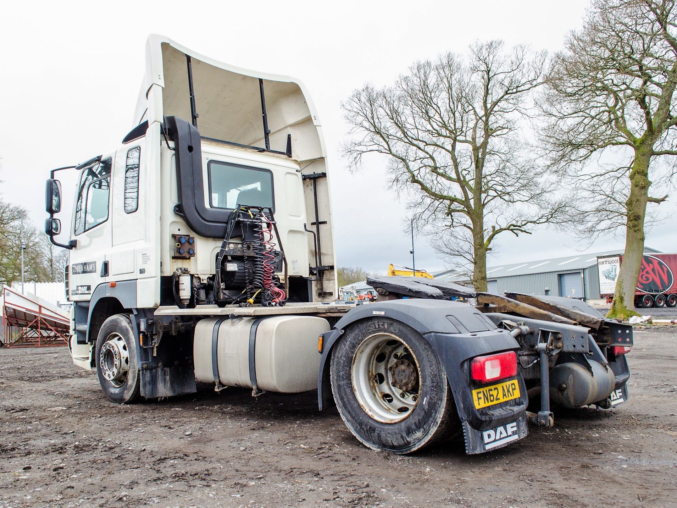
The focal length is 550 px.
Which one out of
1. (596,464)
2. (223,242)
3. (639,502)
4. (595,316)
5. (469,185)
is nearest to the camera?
(639,502)

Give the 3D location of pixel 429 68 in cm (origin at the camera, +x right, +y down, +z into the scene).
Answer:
(423, -857, 2522)

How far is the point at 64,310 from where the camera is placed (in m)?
18.0

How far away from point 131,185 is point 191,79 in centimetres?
139

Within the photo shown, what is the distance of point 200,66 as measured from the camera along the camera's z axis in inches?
245

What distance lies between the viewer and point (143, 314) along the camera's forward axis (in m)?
5.68

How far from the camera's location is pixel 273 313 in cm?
462

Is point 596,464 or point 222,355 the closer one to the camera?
point 596,464

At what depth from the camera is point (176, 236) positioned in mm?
5614

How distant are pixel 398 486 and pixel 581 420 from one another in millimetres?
2321

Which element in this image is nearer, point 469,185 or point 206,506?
point 206,506

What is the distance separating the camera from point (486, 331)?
11.3 feet

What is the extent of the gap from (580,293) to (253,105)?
45.0m

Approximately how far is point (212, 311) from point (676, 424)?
4.07 metres

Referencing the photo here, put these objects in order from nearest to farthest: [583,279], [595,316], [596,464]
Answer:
1. [596,464]
2. [595,316]
3. [583,279]

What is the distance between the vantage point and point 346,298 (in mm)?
7898

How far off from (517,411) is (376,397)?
982 mm

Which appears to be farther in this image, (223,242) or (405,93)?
(405,93)

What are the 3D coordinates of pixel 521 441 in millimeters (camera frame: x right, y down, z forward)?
(1325, 1355, 3941)

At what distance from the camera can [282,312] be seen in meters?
4.58

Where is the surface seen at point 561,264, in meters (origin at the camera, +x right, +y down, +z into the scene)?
(20.43, 0.93, 50.03)

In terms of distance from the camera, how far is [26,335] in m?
17.2

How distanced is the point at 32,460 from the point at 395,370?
8.44ft
